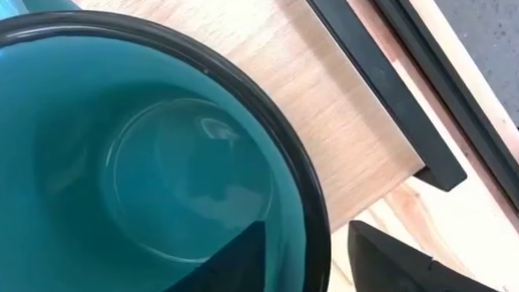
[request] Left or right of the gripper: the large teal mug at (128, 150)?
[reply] left
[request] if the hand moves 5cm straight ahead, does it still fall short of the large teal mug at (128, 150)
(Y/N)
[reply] Y
